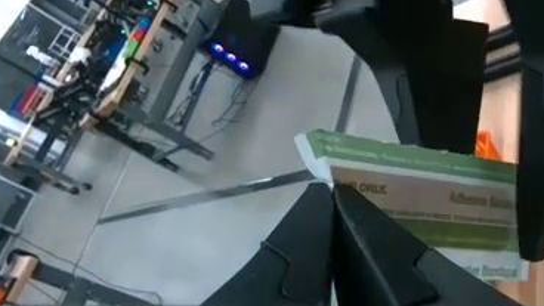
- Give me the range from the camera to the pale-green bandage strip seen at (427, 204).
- About 0.4 feet
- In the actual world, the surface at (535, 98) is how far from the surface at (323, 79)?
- About 9.1 feet
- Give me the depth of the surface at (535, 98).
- About 0.3 feet
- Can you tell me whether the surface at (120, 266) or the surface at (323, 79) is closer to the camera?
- The surface at (323, 79)
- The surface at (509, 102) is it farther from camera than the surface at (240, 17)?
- No
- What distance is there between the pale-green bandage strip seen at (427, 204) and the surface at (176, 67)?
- About 11.9 feet
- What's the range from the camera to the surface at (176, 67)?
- About 11.9 feet
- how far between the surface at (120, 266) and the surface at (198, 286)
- About 4.5 feet
